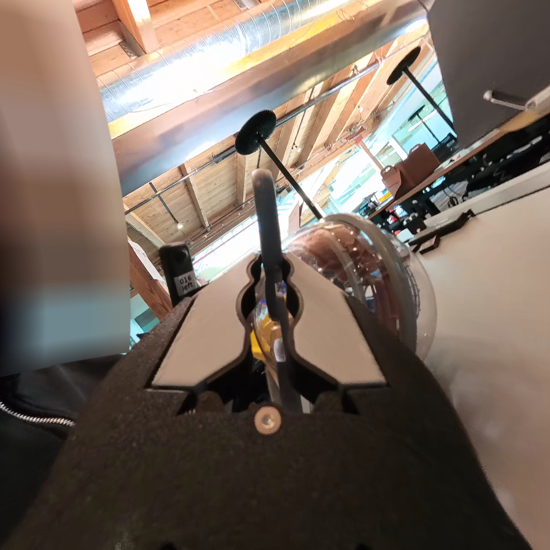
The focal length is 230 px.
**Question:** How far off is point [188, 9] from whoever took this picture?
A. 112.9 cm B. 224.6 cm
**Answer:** B.

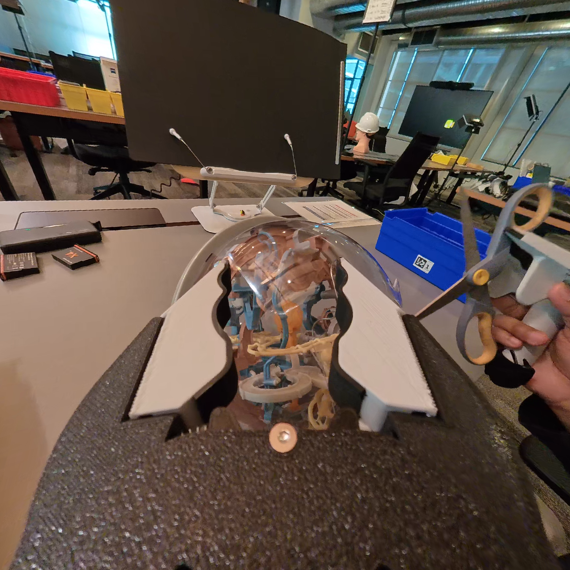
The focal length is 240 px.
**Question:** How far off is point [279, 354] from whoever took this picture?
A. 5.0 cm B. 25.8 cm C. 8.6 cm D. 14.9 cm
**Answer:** D.

